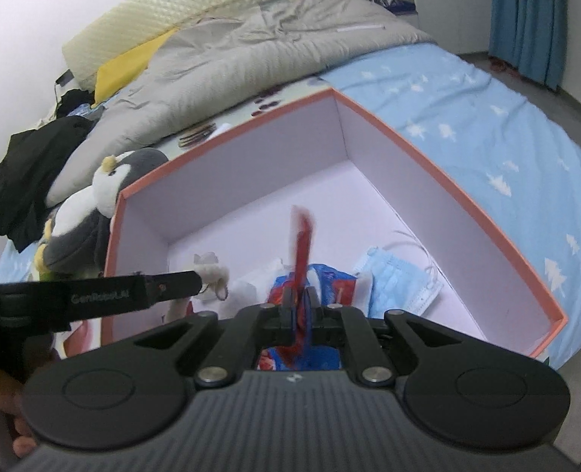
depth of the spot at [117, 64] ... 129.1cm
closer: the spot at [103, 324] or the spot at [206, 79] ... the spot at [103, 324]
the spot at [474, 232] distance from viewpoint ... 17.3cm
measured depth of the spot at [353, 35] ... 61.3cm
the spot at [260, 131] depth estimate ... 32.8cm
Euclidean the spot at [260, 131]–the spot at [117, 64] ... 173.4cm
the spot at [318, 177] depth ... 39.0cm
